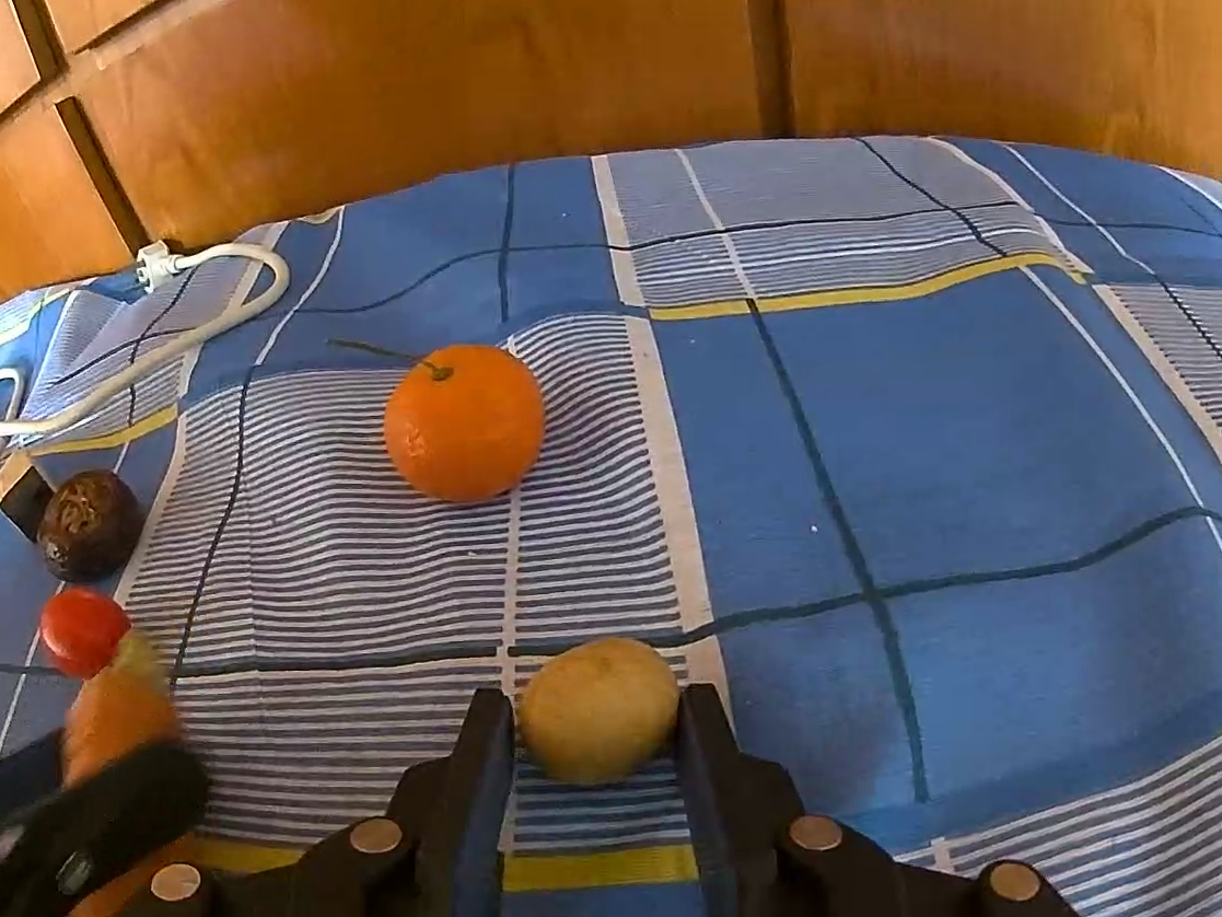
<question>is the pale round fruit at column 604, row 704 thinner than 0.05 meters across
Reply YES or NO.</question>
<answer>YES</answer>
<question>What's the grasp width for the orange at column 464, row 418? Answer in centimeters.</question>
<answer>3.9 centimeters</answer>
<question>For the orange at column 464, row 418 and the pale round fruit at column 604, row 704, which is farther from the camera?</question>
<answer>the orange</answer>
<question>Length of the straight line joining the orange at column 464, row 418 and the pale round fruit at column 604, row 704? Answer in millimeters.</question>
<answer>75 millimeters</answer>
